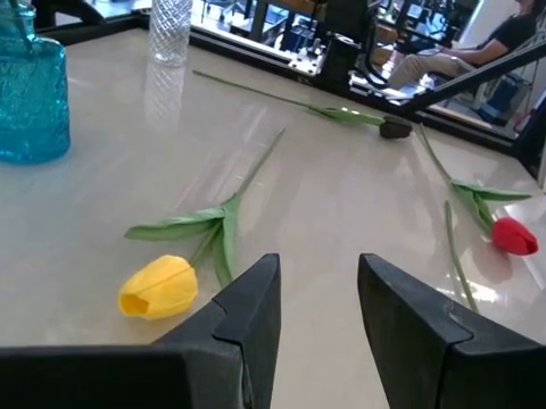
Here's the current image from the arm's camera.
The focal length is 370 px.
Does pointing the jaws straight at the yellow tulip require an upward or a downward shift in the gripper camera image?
down

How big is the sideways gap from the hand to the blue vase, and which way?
left 194 mm

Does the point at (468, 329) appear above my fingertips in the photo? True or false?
false

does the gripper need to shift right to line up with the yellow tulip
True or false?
false

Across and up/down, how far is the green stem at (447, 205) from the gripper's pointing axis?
right 178 mm / down 88 mm

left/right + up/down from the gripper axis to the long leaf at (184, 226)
left 79 mm / down 42 mm

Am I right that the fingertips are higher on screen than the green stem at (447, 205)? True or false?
false

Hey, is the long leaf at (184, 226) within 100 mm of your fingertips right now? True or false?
false

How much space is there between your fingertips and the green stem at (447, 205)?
about 368 mm

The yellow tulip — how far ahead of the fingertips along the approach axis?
about 65 mm

